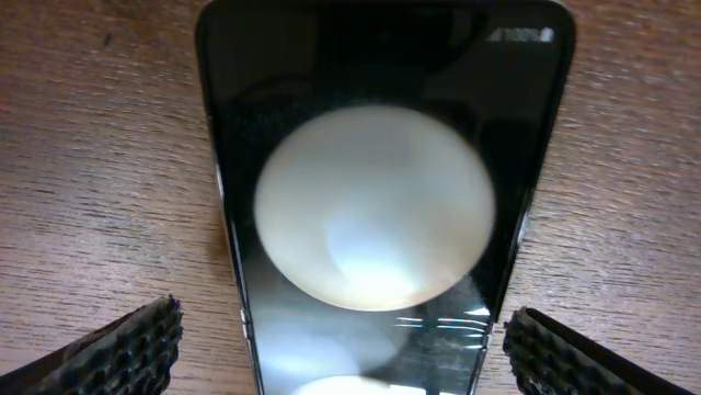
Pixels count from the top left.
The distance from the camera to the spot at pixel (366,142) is 7.7 centimetres.
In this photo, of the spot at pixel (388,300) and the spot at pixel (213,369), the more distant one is the spot at pixel (213,369).
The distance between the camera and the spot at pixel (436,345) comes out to 10.6 centimetres.
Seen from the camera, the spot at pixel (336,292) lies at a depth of 9.5 centimetres.
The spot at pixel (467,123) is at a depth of 7.6 centimetres.
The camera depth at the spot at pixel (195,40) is 7.6 centimetres.
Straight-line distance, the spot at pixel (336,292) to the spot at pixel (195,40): 6.9 centimetres.
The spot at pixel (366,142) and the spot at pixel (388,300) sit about 4.4 centimetres from each other.
